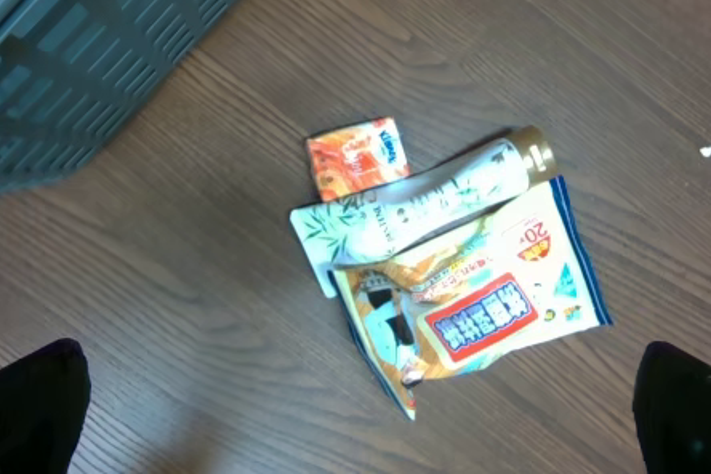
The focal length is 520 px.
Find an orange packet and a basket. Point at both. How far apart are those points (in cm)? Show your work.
Orange packet: at (357, 154), depth ≈ 41.6 cm
Basket: at (2, 71), depth ≈ 21.3 cm
Gap across the image ≈ 15.0 cm
Depth gap = 41.6 - 21.3 = 20.3 cm
Straight-line distance = √(gap across the image² + depth gap²) = √(15.0² + 20.3²) = 25.2 cm
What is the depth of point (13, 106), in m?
0.244
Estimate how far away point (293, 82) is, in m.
0.442
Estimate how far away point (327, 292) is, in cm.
43.0
